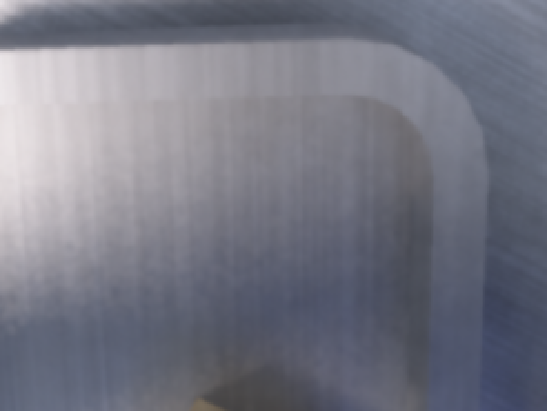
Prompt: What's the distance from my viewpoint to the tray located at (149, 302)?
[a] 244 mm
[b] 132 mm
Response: [b] 132 mm

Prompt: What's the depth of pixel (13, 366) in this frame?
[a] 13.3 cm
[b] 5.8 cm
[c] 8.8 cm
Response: [a] 13.3 cm

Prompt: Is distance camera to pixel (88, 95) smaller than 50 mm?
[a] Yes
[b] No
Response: [b] No

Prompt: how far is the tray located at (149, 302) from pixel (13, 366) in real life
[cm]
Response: 2.0 cm

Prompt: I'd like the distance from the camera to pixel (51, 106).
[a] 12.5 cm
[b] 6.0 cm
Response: [a] 12.5 cm

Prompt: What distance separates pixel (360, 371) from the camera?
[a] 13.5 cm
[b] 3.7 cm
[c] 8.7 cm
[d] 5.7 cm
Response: [a] 13.5 cm

